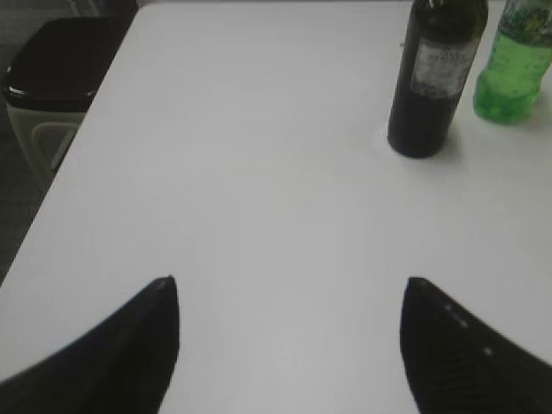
point 433,241 rearward offset from point 441,296 (millimeters)	273
larger camera distance the black bin at pixel 51,73 or point 364,403	black bin at pixel 51,73
point 113,124 z distance from camera (millimeters)	484
the black bin at pixel 51,73 to point 364,403 straight line (millimeters)	838
point 295,225 depth from viewpoint (millimeters)	393
camera proximity point 6,9 vs point 539,328	point 539,328
